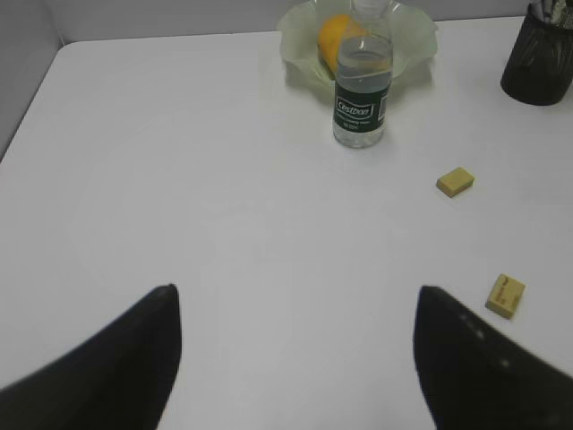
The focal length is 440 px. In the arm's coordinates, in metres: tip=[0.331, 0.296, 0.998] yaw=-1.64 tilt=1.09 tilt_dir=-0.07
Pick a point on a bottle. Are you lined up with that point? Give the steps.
Bottle: at (364, 51)
Going straight down, the gripper lands: below the picture
Error right in the picture: about 0.071 m
Error up in the picture: about 0.334 m
Picture right, in the arm's axes = (cos(yaw), sin(yaw)) = (cos(-1.64), sin(-1.64)) = (-0.069, -0.998)
Picture up, in the arm's axes = (-sin(yaw), cos(yaw)) = (0.998, -0.069)
Move = error right * picture right + error up * picture up = 0.071 * (-0.069, -0.998) + 0.334 * (0.998, -0.069) = (0.328, -0.094) m
Goal = tip + move = (0.331, 0.296) + (0.328, -0.094) = (0.659, 0.202) m
Distance to move = sqrt(0.328^2 + (-0.094)^2) = 0.341 m
Lined up (within 0.02 m)? 0.341 >= 0.02, so no
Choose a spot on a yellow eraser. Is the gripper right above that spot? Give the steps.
Yellow eraser: at (504, 297)
Going straight down, the gripper lands: below the picture
Error right in the picture: about 0.177 m
Error up in the picture: about 0.126 m
Picture right, in the arm's axes = (cos(yaw), sin(yaw)) = (cos(-1.64), sin(-1.64)) = (-0.069, -0.998)
Picture up, in the arm's axes = (-sin(yaw), cos(yaw)) = (0.998, -0.069)
Move = error right * picture right + error up * picture up = 0.177 * (-0.069, -0.998) + 0.126 * (0.998, -0.069) = (0.114, -0.185) m
Goal = tip + move = (0.331, 0.296) + (0.114, -0.185) = (0.445, 0.111) m
Distance to move = sqrt(0.114^2 + (-0.185)^2) = 0.217 m
Lined up (within 0.02 m)? 0.217 >= 0.02, so no
